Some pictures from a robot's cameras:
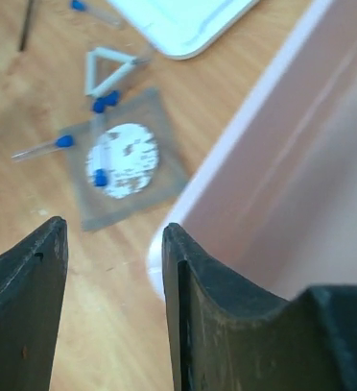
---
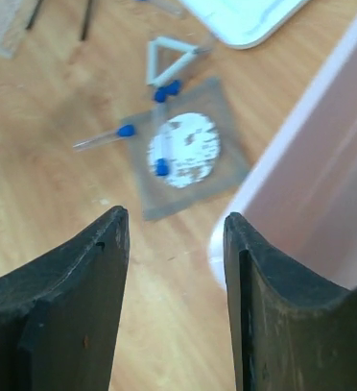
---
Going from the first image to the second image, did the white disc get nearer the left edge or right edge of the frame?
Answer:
Right edge.
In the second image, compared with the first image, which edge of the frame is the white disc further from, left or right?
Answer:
Left.
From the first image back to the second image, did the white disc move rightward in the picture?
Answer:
Yes.
